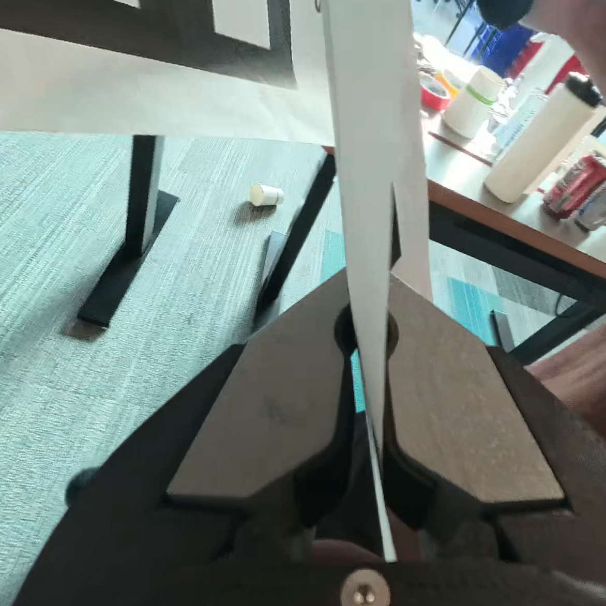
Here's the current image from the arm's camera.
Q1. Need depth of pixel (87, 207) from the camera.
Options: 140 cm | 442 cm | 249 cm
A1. 140 cm

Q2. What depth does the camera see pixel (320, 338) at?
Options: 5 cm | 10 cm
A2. 10 cm

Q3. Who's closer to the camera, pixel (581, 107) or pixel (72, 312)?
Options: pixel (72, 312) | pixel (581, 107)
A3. pixel (581, 107)

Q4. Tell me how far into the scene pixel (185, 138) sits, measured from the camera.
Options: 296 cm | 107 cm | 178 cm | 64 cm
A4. 178 cm

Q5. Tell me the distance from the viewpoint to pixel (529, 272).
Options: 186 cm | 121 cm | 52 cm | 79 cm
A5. 79 cm

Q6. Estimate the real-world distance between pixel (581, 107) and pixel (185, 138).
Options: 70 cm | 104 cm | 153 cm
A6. 153 cm

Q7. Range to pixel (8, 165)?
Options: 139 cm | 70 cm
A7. 139 cm

